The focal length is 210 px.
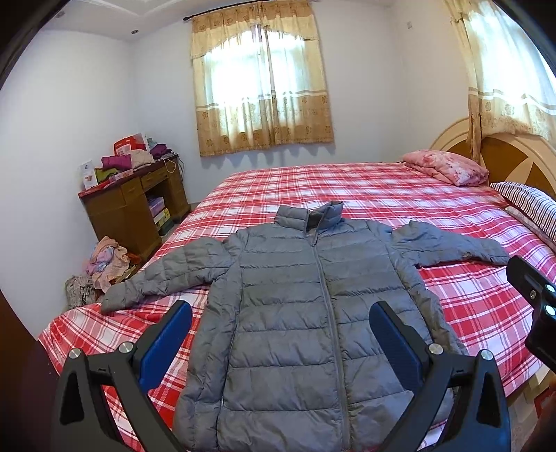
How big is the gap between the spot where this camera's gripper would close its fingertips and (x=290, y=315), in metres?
0.27

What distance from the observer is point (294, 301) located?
15.79 inches

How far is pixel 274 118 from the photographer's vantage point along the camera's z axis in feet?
6.84

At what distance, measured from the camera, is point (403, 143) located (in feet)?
7.16

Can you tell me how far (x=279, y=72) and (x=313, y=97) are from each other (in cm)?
48.4

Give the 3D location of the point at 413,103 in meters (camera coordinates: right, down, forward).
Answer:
(1.582, -1.612, 1.770)

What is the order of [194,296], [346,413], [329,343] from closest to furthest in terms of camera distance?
[346,413] → [329,343] → [194,296]

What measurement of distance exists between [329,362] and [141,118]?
10.220 ft

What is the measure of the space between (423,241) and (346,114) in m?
2.16

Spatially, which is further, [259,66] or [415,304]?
[259,66]

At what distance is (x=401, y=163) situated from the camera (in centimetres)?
149.3

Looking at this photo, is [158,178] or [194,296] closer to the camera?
[194,296]

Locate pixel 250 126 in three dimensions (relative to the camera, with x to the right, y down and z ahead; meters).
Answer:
(-0.336, -1.254, 2.132)

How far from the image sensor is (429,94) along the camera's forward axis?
1.41 m

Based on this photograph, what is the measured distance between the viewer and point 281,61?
1.75 meters

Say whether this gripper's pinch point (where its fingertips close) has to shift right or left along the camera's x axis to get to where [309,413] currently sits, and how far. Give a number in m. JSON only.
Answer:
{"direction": "right", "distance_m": 0.042}

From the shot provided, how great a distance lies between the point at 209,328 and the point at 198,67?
8.806ft

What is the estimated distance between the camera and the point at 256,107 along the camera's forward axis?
202.6 cm

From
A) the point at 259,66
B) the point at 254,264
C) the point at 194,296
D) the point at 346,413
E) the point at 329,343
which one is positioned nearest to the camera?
the point at 346,413

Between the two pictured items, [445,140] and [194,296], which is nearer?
[194,296]

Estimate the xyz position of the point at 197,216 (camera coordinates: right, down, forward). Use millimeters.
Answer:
(-368, -103, 900)

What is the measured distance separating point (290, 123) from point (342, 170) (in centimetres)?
114.8

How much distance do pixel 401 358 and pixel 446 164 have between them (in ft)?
4.90

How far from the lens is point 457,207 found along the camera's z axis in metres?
0.72

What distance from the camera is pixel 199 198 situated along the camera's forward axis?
2.61 meters

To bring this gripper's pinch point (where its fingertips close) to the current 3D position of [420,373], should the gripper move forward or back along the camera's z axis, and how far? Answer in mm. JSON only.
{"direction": "back", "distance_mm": 76}

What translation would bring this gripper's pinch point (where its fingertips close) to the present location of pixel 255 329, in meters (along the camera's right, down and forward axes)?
(-0.043, 0.126, 0.227)
